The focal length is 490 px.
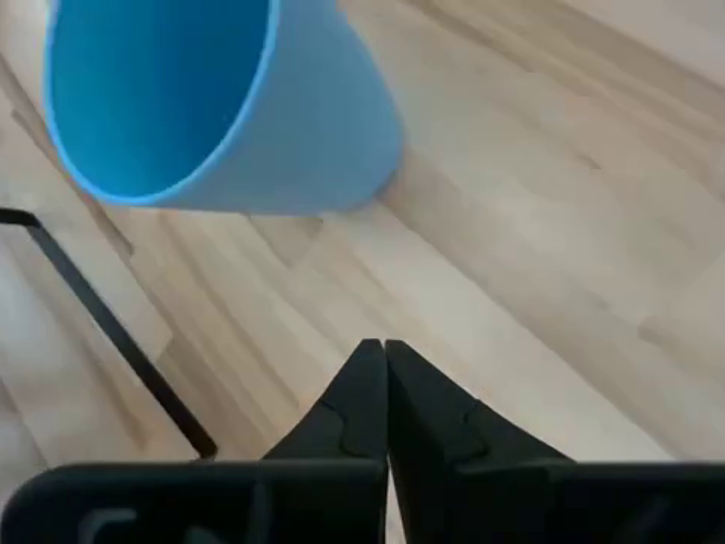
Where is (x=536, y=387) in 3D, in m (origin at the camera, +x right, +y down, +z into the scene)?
(0.060, 0.040, 0.172)

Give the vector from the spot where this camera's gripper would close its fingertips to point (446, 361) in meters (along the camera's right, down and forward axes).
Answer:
(0.025, 0.015, 0.076)

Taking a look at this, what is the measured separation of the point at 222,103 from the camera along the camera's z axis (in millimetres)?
170

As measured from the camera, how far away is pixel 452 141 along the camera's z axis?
18.8 centimetres

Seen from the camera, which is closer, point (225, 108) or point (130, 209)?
point (225, 108)

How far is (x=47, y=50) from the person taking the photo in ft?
0.408

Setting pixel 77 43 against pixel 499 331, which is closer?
pixel 77 43

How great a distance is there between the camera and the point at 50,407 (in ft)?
0.961

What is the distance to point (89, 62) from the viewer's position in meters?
0.133

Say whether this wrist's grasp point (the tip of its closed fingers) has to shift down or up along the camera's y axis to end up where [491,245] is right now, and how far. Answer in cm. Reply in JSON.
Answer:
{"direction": "up", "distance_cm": 2.9}

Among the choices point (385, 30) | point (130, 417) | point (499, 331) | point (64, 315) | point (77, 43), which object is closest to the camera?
point (77, 43)

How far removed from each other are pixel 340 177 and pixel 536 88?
0.079m

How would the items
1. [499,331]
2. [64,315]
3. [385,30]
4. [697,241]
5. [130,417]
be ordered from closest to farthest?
[697,241]
[499,331]
[385,30]
[130,417]
[64,315]

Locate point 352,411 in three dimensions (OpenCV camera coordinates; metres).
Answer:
(-0.001, 0.020, 0.071)

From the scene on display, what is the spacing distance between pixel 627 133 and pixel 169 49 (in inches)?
5.88

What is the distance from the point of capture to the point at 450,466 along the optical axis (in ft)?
0.198

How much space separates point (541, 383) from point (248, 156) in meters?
0.125

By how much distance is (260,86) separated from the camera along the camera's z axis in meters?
0.098

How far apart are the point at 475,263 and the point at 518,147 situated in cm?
4.4

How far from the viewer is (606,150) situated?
0.541ft

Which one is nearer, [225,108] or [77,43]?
[77,43]

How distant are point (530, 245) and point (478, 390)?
56 millimetres

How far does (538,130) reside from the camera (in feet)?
0.573

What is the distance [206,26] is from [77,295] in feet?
0.648

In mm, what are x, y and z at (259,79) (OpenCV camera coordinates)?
(-21, -39, 98)

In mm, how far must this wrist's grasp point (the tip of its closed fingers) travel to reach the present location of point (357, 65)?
83

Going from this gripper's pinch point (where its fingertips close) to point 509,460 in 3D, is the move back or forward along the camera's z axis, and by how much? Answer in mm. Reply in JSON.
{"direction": "back", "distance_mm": 50}
